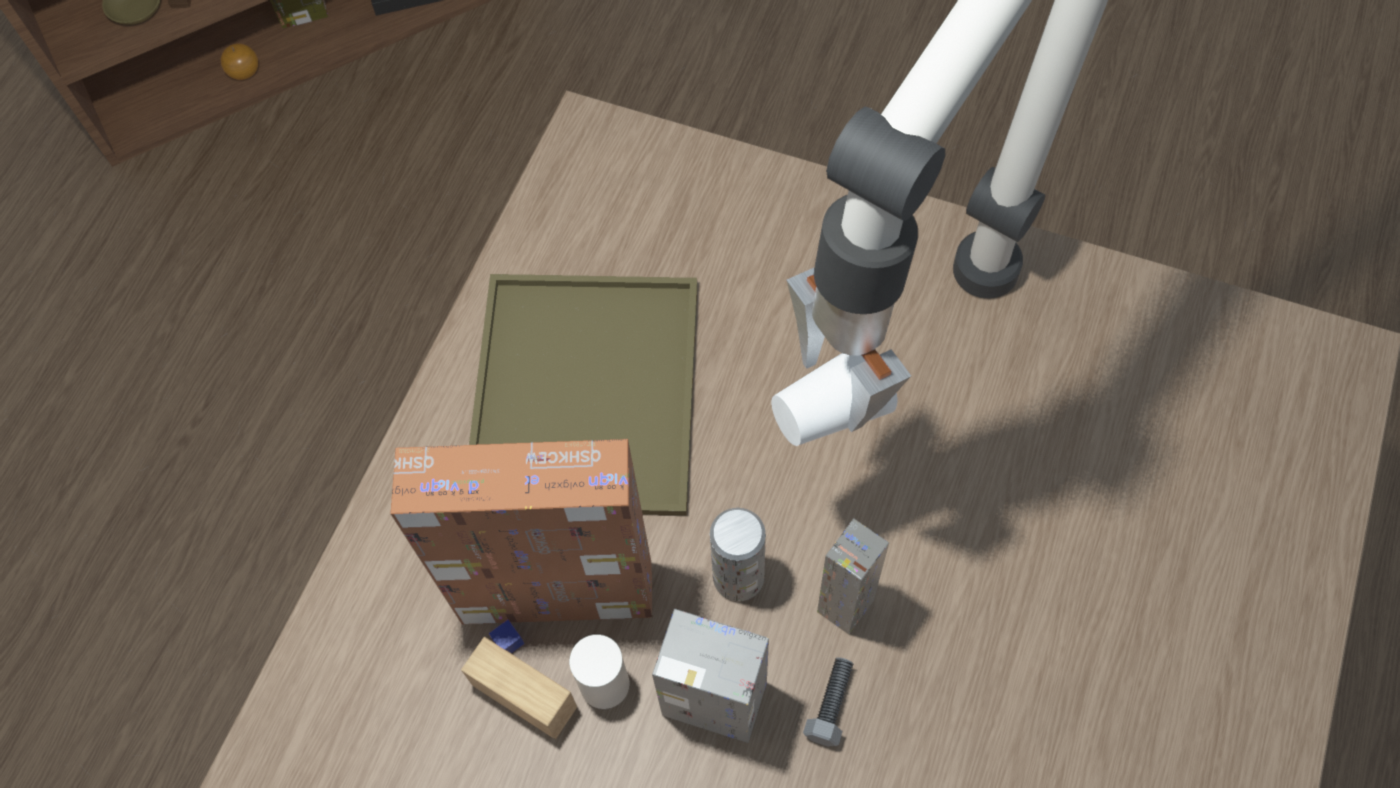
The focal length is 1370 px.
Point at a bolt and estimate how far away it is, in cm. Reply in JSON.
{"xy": [830, 706], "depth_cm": 132.7}
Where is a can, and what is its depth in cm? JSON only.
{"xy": [738, 553], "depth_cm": 128.3}
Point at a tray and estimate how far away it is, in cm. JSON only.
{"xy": [593, 371], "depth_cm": 152.1}
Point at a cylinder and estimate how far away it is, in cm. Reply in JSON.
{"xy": [599, 671], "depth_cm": 128.4}
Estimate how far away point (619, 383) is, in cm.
151.3
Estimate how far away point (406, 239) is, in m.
2.494
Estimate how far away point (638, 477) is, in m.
1.463
